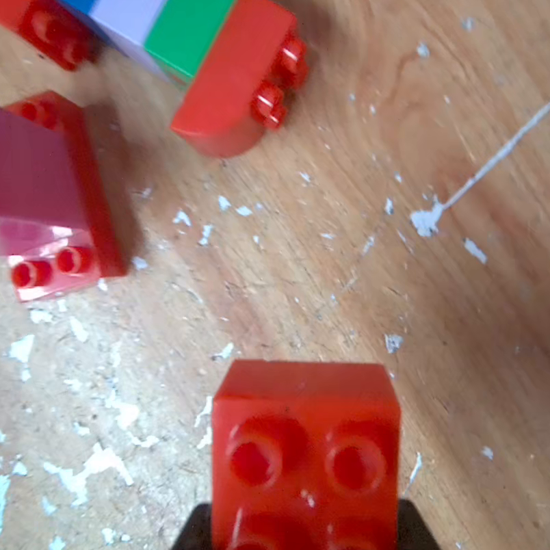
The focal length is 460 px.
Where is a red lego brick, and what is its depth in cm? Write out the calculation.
Pixel: (306, 421)
Opposite edges: (213, 485), (396, 491)
Span in the image = √((396 − 213)² + (491 − 485)²) = 183 px
Physical span ≈ 2.9 cm
Distance = focal length × physical span ÷ span in the image = 460 × 2.9 ÷ 183 = 7.3 cm
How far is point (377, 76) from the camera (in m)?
0.172
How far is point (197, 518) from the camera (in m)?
0.083
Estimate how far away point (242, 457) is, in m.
0.073
